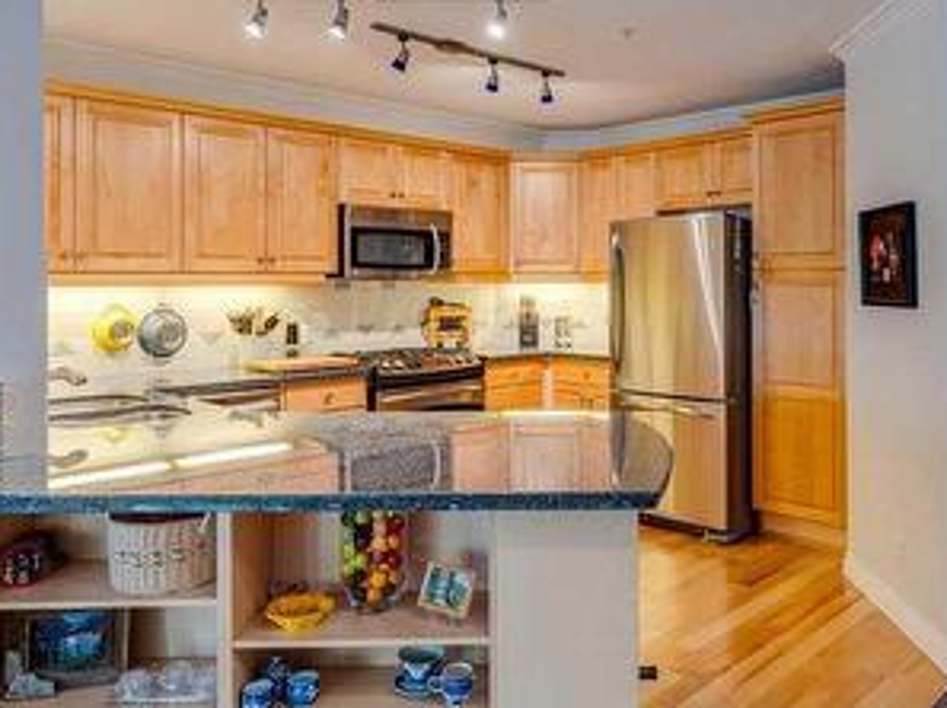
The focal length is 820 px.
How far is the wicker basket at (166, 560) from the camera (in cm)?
171.6
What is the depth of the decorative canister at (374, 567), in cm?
183.9
